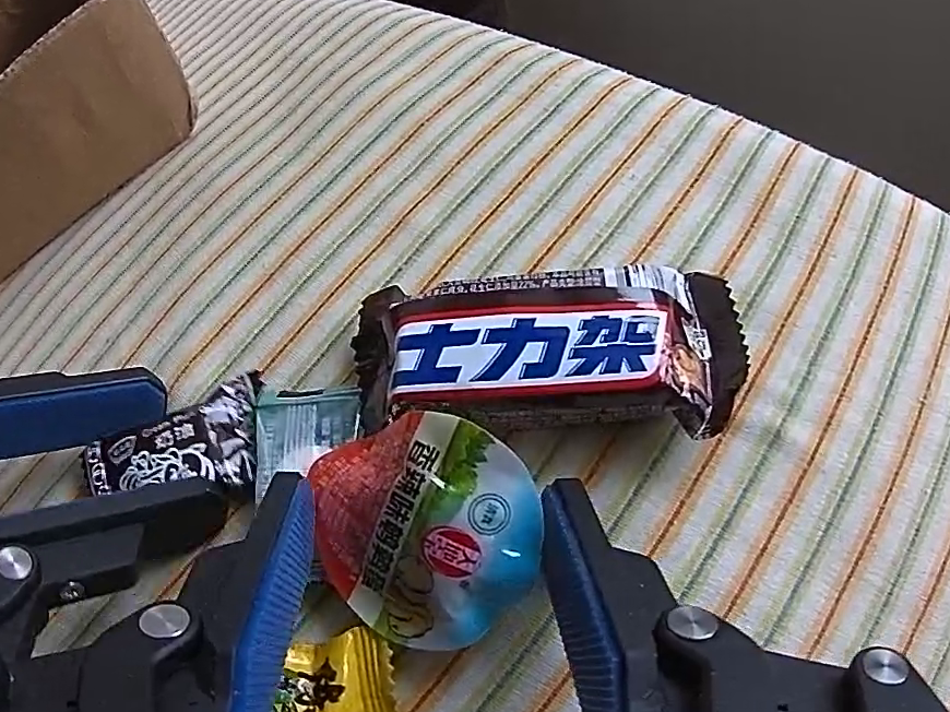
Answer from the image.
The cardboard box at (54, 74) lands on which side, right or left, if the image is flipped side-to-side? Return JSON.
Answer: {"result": "right"}
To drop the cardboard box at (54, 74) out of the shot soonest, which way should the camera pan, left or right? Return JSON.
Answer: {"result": "right"}
